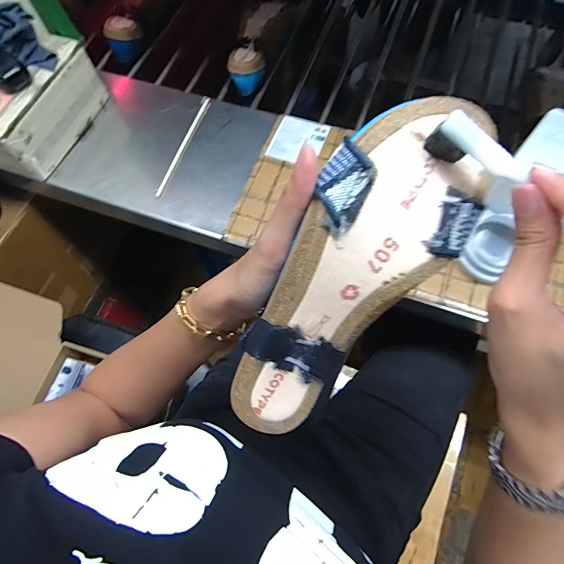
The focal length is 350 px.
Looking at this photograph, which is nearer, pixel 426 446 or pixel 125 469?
pixel 125 469

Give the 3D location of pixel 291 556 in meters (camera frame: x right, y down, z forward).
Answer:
(0.006, 0.159, 0.203)

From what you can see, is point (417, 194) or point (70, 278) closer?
point (417, 194)

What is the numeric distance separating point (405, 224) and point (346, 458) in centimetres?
34.2

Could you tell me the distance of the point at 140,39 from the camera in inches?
27.55

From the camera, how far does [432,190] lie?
0.623 ft

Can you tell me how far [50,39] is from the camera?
0.539m

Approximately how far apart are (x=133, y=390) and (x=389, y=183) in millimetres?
282

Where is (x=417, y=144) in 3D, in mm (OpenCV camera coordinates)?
(71, -72, 188)

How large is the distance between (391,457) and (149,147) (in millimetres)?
582

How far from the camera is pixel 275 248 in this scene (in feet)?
0.685

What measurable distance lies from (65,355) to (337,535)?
53.0cm

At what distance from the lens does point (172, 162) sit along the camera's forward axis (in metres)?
0.549

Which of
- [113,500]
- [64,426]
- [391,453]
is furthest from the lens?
[391,453]

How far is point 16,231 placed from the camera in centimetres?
62.9

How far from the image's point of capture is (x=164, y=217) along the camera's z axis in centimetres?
51.3

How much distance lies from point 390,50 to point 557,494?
4.422 ft

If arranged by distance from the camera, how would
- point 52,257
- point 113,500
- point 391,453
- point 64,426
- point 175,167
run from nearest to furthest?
point 113,500 < point 64,426 < point 391,453 < point 175,167 < point 52,257

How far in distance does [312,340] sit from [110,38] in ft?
2.438

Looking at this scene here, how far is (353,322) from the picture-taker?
0.213 meters

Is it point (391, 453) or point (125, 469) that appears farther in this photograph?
point (391, 453)

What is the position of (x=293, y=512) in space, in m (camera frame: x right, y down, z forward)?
(0.008, 0.147, 0.224)

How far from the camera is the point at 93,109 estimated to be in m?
0.584
